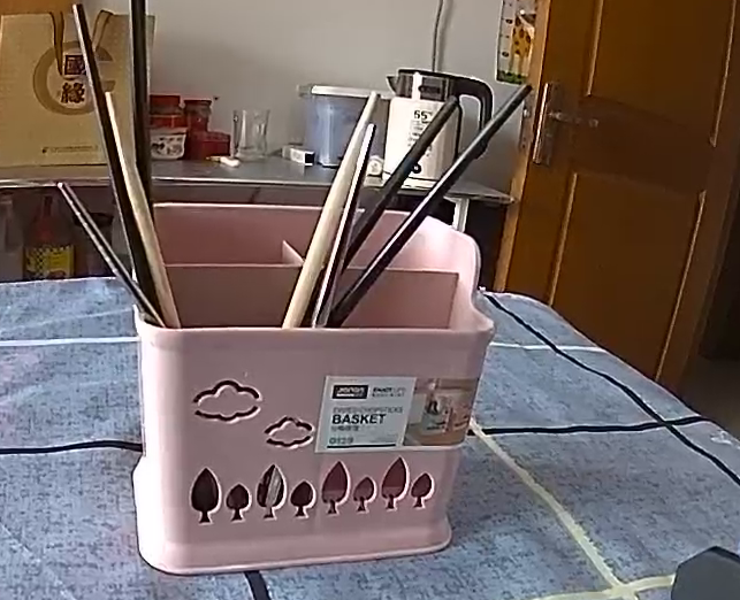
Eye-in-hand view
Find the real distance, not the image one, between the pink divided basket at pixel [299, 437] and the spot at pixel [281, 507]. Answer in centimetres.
The vector from the pink divided basket at pixel [299, 437] to the spot at pixel [281, 507] has a length of 3.4 centimetres.
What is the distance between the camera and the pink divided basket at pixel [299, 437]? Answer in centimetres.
The camera sees the pink divided basket at pixel [299, 437] at a depth of 27.8 centimetres.
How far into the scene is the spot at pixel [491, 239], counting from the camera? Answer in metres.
The spot at pixel [491, 239] is at a depth of 1.541 metres.
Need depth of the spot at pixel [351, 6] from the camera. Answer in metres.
The z-distance from the camera to the spot at pixel [351, 6] is 1.680 metres.
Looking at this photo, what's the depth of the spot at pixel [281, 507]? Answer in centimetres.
The spot at pixel [281, 507] sits 28.7 centimetres from the camera.
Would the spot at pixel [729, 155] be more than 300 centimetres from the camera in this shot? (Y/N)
N
